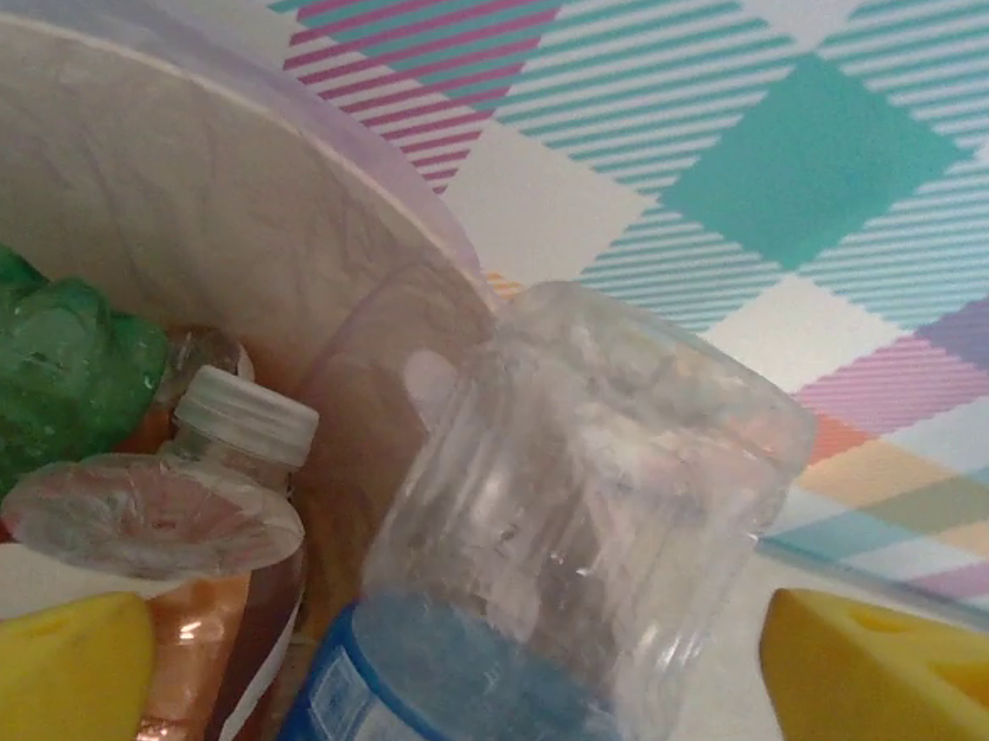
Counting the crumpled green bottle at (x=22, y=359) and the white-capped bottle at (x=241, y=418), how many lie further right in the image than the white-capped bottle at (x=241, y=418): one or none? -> None.
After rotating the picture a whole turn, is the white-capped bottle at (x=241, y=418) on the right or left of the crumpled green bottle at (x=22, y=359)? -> Right.
